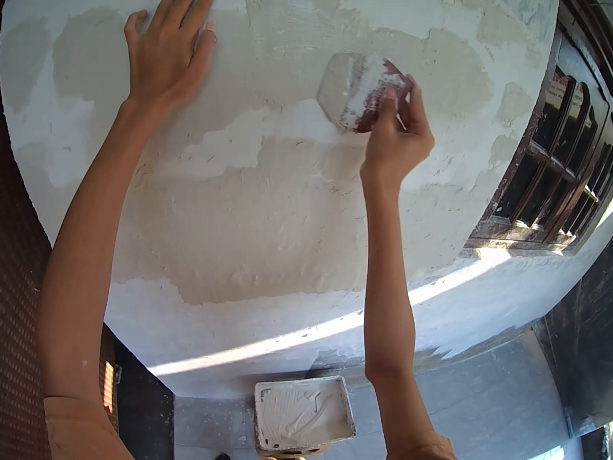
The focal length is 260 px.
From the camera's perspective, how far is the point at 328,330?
70.1 cm

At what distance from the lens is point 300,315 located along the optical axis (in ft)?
2.04

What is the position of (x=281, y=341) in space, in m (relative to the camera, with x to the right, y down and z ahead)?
(-0.073, 0.327, 0.711)

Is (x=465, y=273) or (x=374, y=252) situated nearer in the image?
(x=374, y=252)

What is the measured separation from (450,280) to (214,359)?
77.8 centimetres

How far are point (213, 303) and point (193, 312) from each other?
0.234 ft

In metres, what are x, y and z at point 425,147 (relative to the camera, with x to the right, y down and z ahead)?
(0.130, -0.091, 0.253)

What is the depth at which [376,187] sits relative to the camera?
0.27m

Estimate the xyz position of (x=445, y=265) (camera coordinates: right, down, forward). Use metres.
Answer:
(0.333, 0.082, 0.556)

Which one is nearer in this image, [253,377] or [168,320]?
[168,320]

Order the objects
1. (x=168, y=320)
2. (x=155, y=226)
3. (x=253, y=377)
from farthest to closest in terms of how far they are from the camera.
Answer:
(x=253, y=377) > (x=168, y=320) > (x=155, y=226)

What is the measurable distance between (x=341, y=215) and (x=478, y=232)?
16.00 inches

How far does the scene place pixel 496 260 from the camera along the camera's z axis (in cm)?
60.0

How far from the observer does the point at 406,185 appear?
1.298ft

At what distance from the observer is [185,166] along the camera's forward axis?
314 mm

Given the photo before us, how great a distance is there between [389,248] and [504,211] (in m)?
0.52

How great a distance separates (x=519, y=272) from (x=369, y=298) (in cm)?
81.3

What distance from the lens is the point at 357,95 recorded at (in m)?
0.27

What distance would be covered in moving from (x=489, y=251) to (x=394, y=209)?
20.93 inches

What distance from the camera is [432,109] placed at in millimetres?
304

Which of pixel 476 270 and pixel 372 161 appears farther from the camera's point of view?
pixel 476 270

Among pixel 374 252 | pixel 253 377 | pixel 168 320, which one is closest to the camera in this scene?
pixel 374 252

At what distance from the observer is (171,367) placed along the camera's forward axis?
80.7 cm
